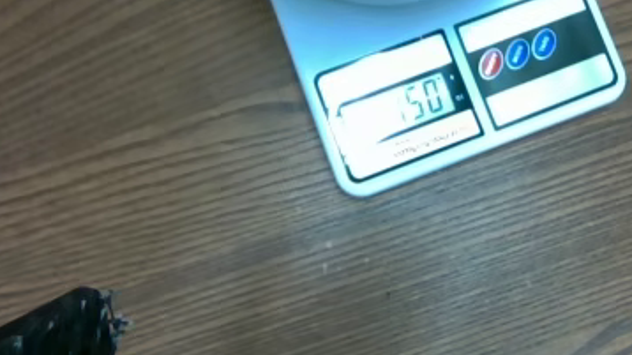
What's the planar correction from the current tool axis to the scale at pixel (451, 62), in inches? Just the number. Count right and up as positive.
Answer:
1.1, -1.0
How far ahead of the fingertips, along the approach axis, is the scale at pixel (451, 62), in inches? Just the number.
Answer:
7.6
